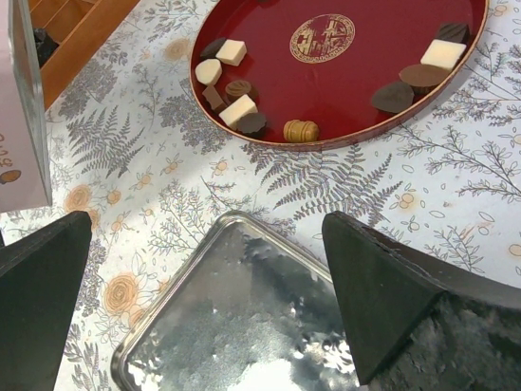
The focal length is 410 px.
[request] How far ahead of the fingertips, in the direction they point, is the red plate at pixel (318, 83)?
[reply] 0.252 metres
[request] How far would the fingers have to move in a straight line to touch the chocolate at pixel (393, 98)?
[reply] 0.269 metres
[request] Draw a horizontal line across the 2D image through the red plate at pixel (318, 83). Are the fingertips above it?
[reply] no
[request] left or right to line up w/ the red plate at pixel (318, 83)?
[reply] right
